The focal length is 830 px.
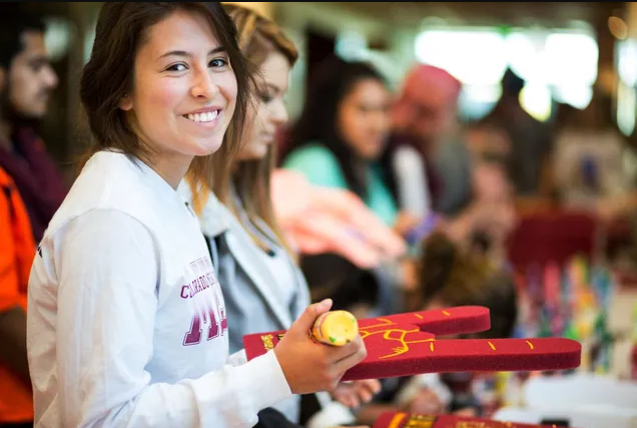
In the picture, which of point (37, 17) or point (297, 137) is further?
point (297, 137)

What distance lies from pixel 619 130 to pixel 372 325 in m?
5.59

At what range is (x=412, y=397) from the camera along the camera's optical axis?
7.30ft

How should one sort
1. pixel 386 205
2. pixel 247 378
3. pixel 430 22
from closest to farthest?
pixel 247 378 < pixel 386 205 < pixel 430 22

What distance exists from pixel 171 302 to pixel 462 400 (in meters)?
1.31

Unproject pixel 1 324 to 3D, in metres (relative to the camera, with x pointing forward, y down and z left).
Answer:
(1.54, 0.20, 0.58)

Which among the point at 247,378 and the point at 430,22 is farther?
the point at 430,22

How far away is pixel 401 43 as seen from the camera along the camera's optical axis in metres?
9.33

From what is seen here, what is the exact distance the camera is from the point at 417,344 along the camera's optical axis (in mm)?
1125

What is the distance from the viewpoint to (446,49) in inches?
384

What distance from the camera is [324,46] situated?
25.4 ft

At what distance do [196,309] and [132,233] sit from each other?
14cm

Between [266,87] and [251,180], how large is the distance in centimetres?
25

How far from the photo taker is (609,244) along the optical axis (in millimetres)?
5219

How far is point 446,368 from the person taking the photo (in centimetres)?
108

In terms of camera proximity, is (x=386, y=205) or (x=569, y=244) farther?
(x=569, y=244)

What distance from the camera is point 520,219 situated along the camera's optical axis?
5.04 meters

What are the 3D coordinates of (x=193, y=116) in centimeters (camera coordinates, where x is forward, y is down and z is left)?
(111, -13, 17)

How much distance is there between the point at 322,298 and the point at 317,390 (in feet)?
4.33

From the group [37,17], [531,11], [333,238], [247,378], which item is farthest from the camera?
[531,11]

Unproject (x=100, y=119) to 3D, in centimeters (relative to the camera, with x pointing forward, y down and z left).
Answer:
(115, -13, 30)

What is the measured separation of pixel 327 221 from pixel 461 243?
114cm

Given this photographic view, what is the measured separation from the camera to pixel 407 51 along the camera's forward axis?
31.0 feet
